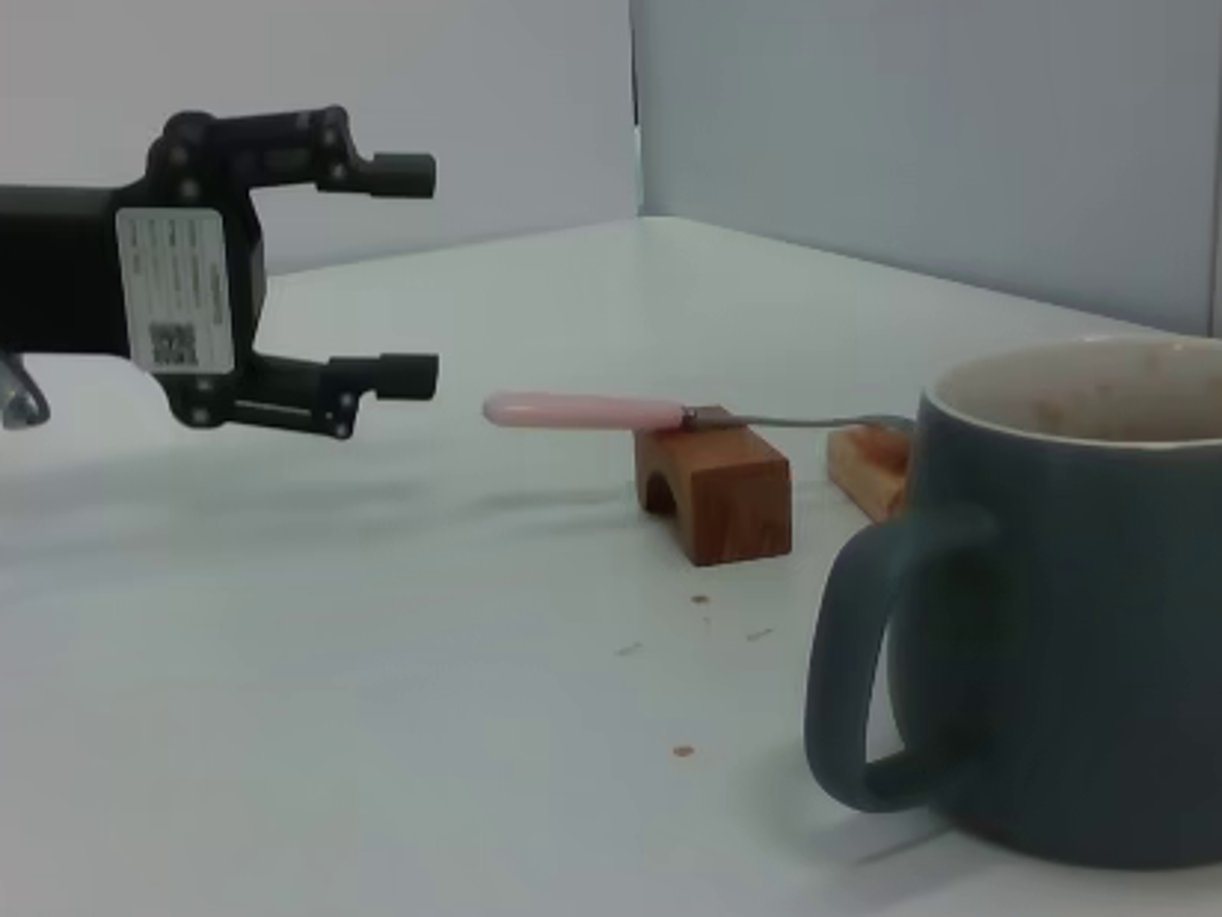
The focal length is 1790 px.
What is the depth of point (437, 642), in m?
0.478
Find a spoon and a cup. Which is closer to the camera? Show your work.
Spoon: pixel (621, 408), depth ≈ 54.5 cm
Cup: pixel (1131, 600), depth ≈ 33.4 cm
Comparison: 33.4 < 54.5
Closer: cup
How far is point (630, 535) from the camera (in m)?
0.546
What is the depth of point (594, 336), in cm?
78.5
